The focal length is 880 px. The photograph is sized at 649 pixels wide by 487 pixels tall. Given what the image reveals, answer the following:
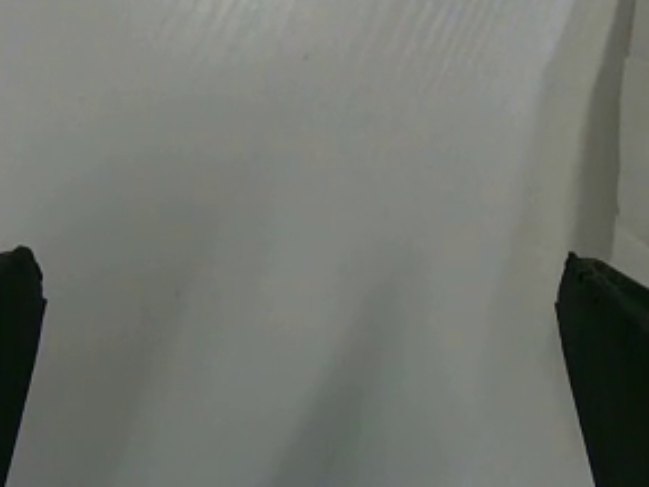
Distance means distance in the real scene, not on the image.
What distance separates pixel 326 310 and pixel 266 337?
19 mm

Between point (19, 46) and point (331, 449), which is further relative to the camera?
point (331, 449)

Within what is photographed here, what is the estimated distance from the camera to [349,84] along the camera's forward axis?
0.25 meters

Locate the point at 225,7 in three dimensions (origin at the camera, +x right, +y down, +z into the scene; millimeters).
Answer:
(-27, -65, 237)

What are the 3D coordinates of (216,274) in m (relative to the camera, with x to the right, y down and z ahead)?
(-0.030, 0.008, 0.251)

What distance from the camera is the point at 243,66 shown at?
0.24 m

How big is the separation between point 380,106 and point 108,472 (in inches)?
5.12

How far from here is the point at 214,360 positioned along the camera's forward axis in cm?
25.6

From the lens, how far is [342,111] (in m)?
0.25

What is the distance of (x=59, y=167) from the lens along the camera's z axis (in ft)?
0.79

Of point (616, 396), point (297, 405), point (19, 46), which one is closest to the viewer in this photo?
point (616, 396)

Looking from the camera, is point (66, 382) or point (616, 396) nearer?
point (616, 396)

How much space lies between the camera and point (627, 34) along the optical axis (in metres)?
0.25

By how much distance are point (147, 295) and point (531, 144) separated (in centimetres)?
11.9

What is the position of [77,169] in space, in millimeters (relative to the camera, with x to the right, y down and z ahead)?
(-67, -20, 240)

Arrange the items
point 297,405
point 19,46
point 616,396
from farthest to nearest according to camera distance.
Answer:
1. point 297,405
2. point 19,46
3. point 616,396

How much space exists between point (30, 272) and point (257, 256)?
0.362 feet

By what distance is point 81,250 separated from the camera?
9.64 inches

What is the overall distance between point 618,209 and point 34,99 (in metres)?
0.16

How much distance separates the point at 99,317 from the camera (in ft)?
0.82

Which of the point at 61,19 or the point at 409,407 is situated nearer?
the point at 61,19

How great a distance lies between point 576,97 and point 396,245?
0.07 m

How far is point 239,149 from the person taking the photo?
245 mm
